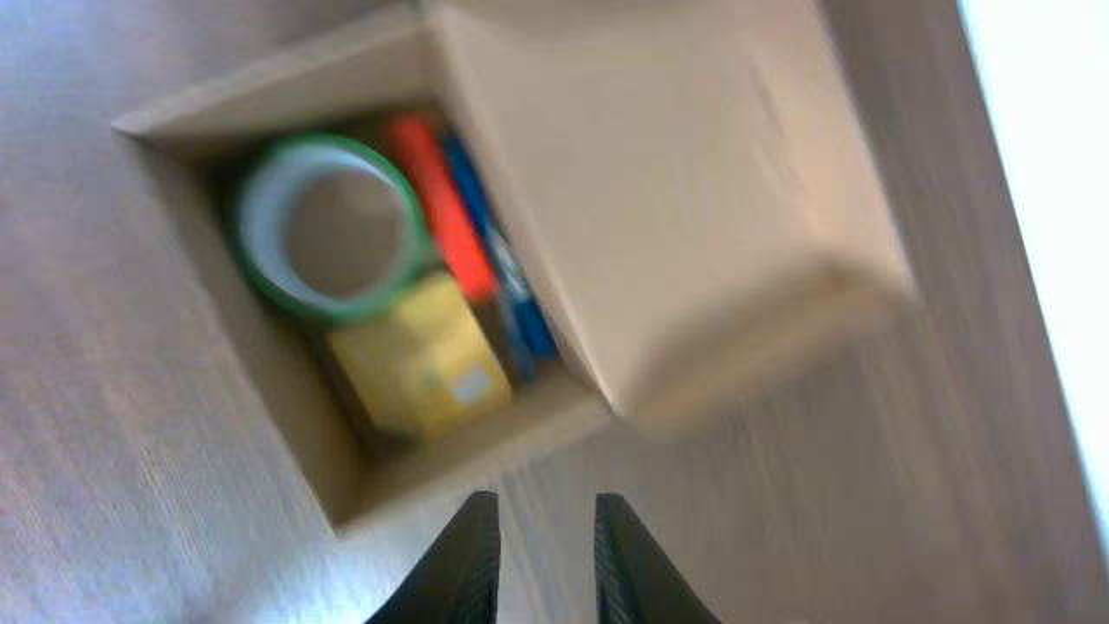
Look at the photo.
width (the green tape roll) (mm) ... 91
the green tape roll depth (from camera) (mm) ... 282
